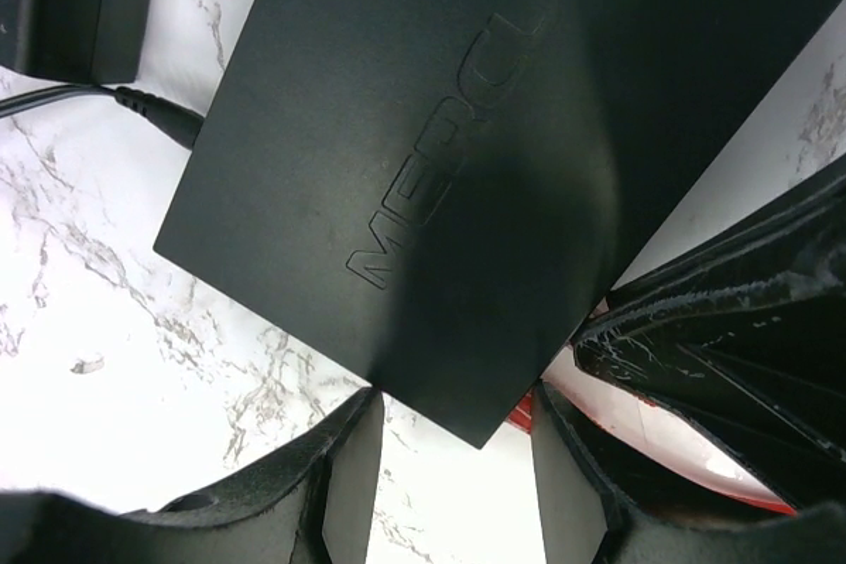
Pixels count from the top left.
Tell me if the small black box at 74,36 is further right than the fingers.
no
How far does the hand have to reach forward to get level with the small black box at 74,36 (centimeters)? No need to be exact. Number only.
5
